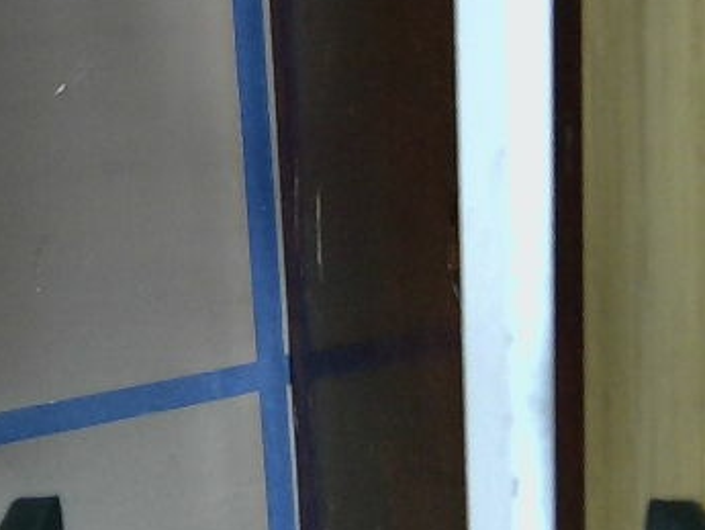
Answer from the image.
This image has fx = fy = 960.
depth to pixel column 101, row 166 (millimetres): 281
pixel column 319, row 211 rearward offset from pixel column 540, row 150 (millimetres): 132
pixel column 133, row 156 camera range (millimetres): 284
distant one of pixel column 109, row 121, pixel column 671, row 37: pixel column 109, row 121
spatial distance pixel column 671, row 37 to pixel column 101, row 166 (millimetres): 185
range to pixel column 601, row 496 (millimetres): 171
